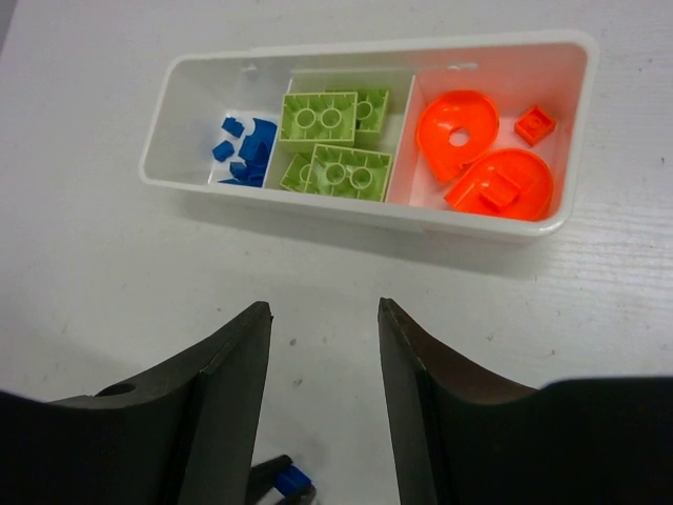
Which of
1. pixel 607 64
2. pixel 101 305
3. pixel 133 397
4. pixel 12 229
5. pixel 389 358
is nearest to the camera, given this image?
pixel 133 397

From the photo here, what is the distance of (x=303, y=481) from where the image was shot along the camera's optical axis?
0.788ft

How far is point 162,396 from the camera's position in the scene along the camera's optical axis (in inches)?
2.66

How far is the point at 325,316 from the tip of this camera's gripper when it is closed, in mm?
134

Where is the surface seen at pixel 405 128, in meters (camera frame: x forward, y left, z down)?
(0.236, -0.038, -0.072)

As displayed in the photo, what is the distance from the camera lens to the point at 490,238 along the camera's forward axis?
242 millimetres

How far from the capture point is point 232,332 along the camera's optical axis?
10.9cm

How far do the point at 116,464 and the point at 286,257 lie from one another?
25.0 cm

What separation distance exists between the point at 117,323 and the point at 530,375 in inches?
12.96

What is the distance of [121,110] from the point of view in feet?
1.362

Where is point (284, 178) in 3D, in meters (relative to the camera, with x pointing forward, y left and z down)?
(0.280, 0.036, -0.052)

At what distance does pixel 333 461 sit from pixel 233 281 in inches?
5.75

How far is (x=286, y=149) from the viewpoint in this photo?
0.268 meters

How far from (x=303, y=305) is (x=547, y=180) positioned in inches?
6.68

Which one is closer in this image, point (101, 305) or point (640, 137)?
point (640, 137)

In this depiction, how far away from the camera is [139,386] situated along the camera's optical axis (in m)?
0.075

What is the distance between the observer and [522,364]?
22.7cm

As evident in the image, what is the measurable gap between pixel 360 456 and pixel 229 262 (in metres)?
0.168

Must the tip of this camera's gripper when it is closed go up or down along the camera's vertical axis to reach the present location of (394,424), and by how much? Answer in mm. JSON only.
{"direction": "down", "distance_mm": 26}

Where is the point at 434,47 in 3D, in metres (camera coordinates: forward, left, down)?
(0.215, -0.050, -0.108)

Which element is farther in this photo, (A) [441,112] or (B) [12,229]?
(B) [12,229]

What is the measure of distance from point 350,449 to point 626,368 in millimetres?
160

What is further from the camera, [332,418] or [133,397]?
[332,418]

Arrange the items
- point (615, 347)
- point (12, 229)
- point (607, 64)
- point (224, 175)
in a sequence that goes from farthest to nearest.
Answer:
point (12, 229) > point (224, 175) > point (607, 64) > point (615, 347)

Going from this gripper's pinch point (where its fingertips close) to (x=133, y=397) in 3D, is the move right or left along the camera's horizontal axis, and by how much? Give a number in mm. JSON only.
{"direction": "left", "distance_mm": 28}

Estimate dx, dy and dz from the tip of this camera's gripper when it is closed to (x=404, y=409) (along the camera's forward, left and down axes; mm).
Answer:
(-54, -20, 16)

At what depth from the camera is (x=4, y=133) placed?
0.505m
